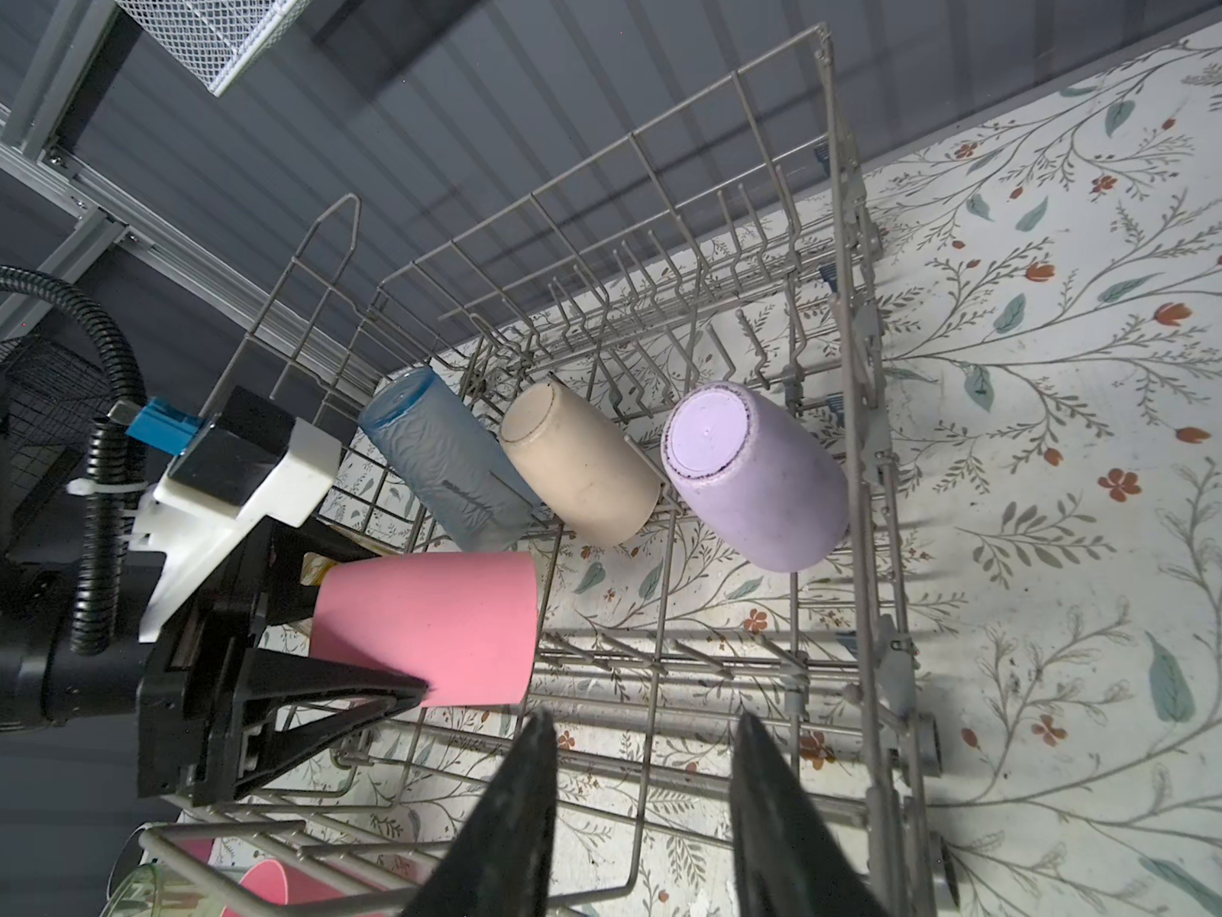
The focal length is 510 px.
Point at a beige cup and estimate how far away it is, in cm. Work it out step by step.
Pixel: (570, 453)
Endpoints: (515, 399), (642, 525)
Span in pixels = sqrt((642 - 515)**2 + (525 - 399)**2) = 179 px
True span ~ 11.9 cm
Depth = focal length * true span / span in pixels = 510 * 11.9 / 179 = 33.9 cm
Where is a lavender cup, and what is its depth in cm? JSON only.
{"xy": [748, 466], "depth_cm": 22.8}
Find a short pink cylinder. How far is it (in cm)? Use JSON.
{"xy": [428, 616], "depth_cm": 25.2}
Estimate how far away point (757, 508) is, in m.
0.243
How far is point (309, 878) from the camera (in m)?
0.328
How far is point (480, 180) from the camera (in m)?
0.595
